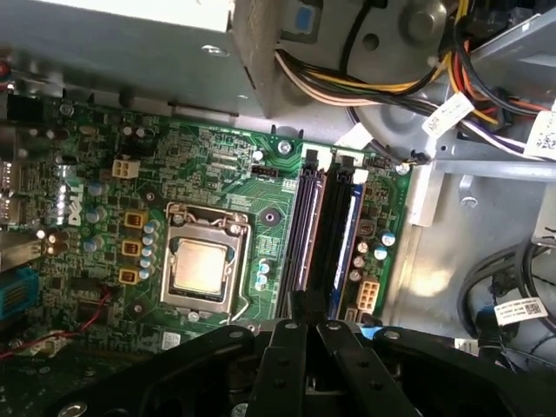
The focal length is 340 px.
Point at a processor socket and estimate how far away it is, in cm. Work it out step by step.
Location: (207, 243)
Edges: (197, 309), (210, 209)
Span in the image = sqrt((210 - 197)^2 + (309 - 209)^2) = 101 px
Real span: about 6.5 cm
Depth = focal length * real span / span in the image = 340 * 6.5 / 101 = 21.9 cm
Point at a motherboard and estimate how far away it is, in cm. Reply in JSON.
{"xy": [178, 229], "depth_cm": 21.0}
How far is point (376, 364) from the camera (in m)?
0.092
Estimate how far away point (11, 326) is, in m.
0.215
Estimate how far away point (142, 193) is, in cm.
21.1
